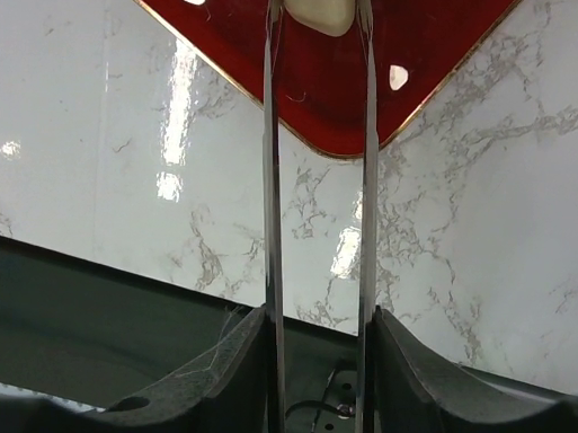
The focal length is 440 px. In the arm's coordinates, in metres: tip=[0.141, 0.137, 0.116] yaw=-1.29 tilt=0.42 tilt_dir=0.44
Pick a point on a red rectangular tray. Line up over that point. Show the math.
Red rectangular tray: at (429, 26)
Where the gripper would land: (335, 208)
Gap right in the picture: about 0.044 m
Gap up in the picture: about 0.090 m
Picture right, in the arm's axes = (cos(yaw), sin(yaw)) = (cos(-1.29), sin(-1.29)) = (0.277, -0.961)
Picture up, in the arm's axes = (-sin(yaw), cos(yaw)) = (0.961, 0.277)
Move = gap right * picture right + gap up * picture up = 0.044 * (0.277, -0.961) + 0.090 * (0.961, 0.277) = (0.099, -0.017) m
Goal = tip + move = (0.141, 0.137) + (0.099, -0.017) = (0.240, 0.120) m
Distance to move = sqrt(0.099^2 + (-0.017)^2) = 0.100 m
Lined up to begin with (within 0.02 m)? 0.100 >= 0.02, so no
